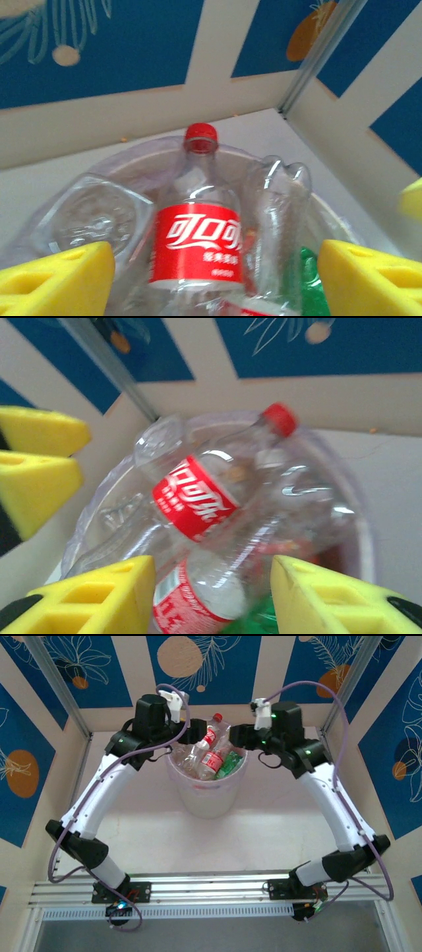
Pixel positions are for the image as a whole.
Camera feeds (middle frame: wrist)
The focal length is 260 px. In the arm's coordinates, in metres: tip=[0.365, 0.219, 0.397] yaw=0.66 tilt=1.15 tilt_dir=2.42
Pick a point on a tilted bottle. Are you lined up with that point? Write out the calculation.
Tilted bottle: at (193, 498)
Going straight down, the gripper lands at: (272, 611)
Gap right in the image ≈ -0.041 m
Gap up in the image ≈ 0.073 m
Image right, in the arm's axes = (cos(yaw), sin(yaw)) = (cos(0.66), sin(0.66)) = (0.790, 0.613)
Image up, in the arm's axes = (-sin(yaw), cos(yaw)) = (-0.613, 0.790)
Move = gap right × image right + gap up × image up = -0.041 × (0.790, 0.613) + 0.073 × (-0.613, 0.790) = (-0.077, 0.033) m
New position = tip + move = (0.365, 0.219) + (-0.077, 0.033) = (0.288, 0.252) m
Length of the move = √((-0.077)² + 0.033²) = 0.084 m
Lined up (within 0.02 m)? 0.084 ≥ 0.02, so no
